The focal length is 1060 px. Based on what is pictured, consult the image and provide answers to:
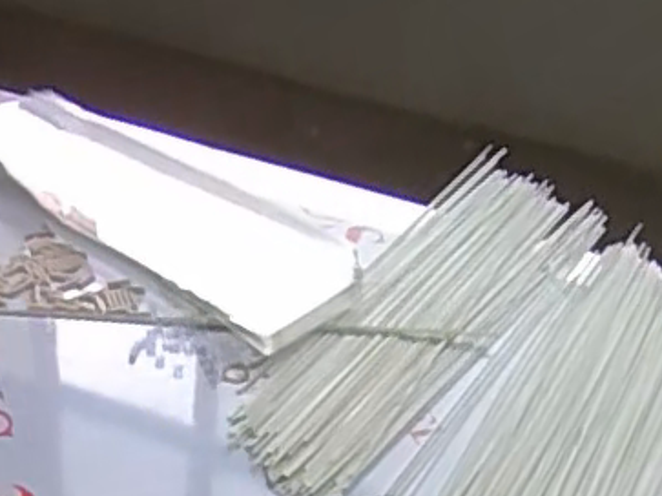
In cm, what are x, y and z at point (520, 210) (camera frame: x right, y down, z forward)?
(16.0, -3.1, 91.3)

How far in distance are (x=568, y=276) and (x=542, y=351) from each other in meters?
0.111

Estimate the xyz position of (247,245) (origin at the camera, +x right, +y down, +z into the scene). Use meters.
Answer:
(-0.066, -0.002, 0.830)

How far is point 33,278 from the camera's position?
748 millimetres

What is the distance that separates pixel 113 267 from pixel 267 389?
177 mm

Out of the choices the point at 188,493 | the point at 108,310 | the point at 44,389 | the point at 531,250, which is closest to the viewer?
the point at 188,493

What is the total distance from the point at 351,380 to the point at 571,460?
14.3 centimetres

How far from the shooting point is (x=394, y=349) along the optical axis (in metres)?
0.719

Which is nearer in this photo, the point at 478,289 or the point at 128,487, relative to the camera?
the point at 128,487

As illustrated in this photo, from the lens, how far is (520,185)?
953 mm

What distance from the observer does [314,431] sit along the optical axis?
24.72 inches

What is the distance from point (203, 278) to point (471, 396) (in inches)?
11.16

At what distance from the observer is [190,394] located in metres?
0.668

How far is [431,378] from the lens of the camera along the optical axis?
69.5 centimetres

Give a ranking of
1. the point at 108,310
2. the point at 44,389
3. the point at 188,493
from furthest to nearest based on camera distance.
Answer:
1. the point at 108,310
2. the point at 44,389
3. the point at 188,493

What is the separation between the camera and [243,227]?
2.749ft

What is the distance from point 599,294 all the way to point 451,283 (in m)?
0.113

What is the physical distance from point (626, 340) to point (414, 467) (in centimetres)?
22.0

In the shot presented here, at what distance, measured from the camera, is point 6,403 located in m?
0.627

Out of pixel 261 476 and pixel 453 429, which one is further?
pixel 453 429

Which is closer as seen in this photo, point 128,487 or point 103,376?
point 128,487

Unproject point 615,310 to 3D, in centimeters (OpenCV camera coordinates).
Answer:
(20.7, 4.7, 79.1)

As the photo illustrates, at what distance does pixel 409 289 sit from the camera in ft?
2.571
